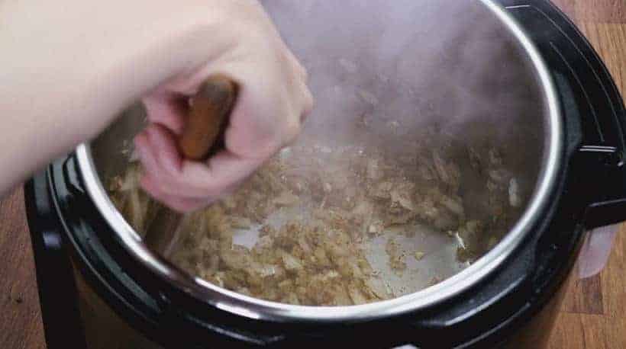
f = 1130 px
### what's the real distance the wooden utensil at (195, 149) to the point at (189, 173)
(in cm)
Roughly 1.9 centimetres

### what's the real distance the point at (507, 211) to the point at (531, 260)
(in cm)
Roughly 21.1 centimetres

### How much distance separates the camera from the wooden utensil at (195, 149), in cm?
Roughly 67.2 centimetres

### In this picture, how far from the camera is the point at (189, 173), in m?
Roughly 0.685 metres

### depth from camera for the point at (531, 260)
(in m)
Roughly 0.769 metres

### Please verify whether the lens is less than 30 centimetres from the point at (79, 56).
No

